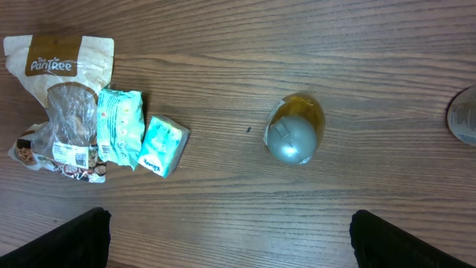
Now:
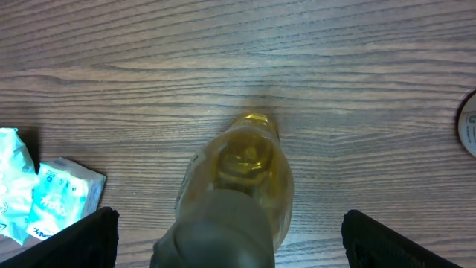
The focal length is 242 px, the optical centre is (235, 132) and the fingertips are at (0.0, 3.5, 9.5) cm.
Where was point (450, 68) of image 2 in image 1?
[446, 73]
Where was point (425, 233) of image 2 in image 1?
[416, 192]
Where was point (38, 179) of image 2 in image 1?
[149, 126]
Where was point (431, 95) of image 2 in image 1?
[429, 91]
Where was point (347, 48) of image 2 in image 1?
[371, 54]
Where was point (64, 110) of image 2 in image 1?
[167, 83]
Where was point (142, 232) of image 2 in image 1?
[210, 172]
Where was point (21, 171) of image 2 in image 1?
[137, 121]
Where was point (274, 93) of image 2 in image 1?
[315, 82]
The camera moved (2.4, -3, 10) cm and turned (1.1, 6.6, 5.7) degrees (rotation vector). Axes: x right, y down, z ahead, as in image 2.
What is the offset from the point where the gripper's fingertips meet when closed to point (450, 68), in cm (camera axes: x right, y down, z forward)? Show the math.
In image 1: (446, 73)
Lens distortion: small
With the camera's turn undone = (446, 73) rotated by (-1.1, -6.6, -5.7) degrees = (395, 65)
Disparity in x = 395 − 450 = -55 px
Pixels from centre = 395 − 235 = 160 px
Depth = (focal length × move right − pixels from centre × move ahead) ÷ disparity = (242 × 2.4 − 160 × 10) ÷ (-55) = (580.8 − 1600) ÷ (-55) = -1019.2 ÷ (-55) = 18.5 cm
Right of the camera ≈ 16.6 cm
Down from the camera ≈ -5.0 cm
Offset = (right, down, depth) − fingertips = (16.6, -5.0, 18.5) − (0.0, 3.5, 9.5) = (16.6, -8.5, 9.0) cm
Would closing now pinch that exact spot? no
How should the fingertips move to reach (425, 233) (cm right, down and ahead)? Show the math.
In image 1: (416, 192)
Lens distortion: small
With the camera's turn undone = (416, 192) rotated by (-1.1, -6.6, -5.7) degrees = (381, 177)
Disparity in y = 177 − 233 = -56 px
Pixels from centre = 177 − 132 = 45 px
Depth = (focal length × move down − pixels from centre × move ahead) ÷ disparity = (242 × (-3) − 45 × 10) ÷ (-56) = (-726 − 450) ÷ (-56) = -1176 ÷ (-56) = 21.0 cm
Right of the camera ≈ 16.6 cm
Down from the camera ≈ 8.9 cm
Offset = (right, down, depth) − fingertips = (16.6, 8.9, 21.0) − (0.0, 3.5, 9.5) = (16.6, 5.4, 11.5) cm
Would closing now pinch that exact spot? no
